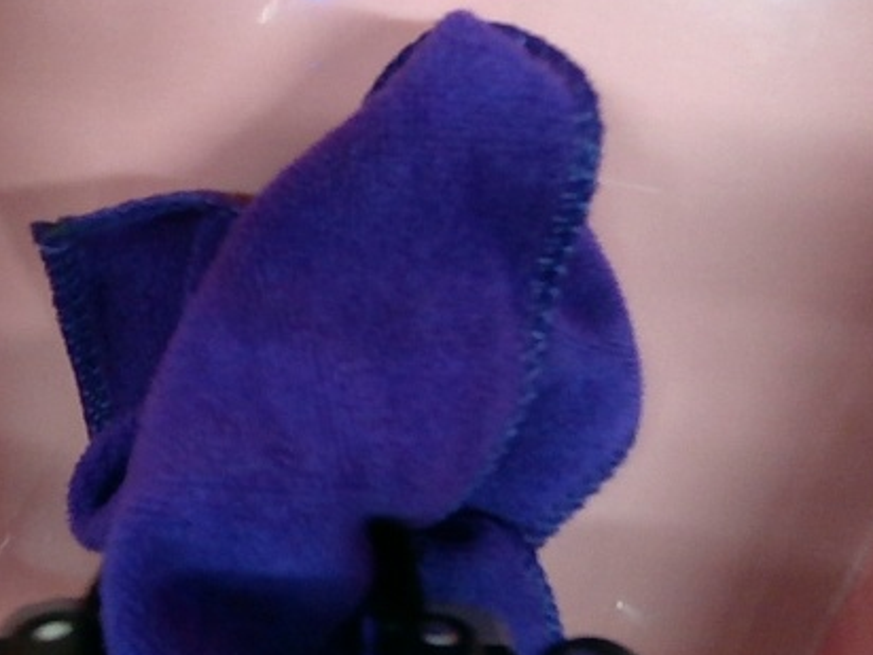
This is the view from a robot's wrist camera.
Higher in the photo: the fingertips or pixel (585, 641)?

The fingertips are higher in the photo.

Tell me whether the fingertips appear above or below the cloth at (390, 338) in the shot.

The fingertips appear below the cloth at (390, 338) in the shot.

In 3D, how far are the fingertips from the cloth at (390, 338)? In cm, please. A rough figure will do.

Around 7 cm to the cloth at (390, 338).

